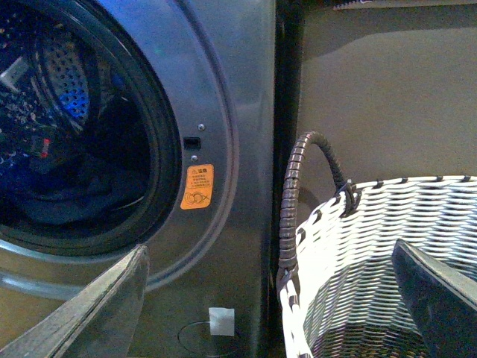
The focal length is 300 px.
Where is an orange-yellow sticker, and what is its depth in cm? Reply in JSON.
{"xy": [197, 186], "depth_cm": 35.5}
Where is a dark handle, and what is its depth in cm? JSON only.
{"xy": [294, 186], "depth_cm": 20.5}
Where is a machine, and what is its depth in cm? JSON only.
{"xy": [238, 89], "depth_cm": 29.4}
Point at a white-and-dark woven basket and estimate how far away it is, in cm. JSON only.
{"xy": [388, 238], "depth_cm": 37.9}
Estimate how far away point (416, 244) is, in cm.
38.8
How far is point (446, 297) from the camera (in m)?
0.07
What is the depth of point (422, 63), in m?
0.29
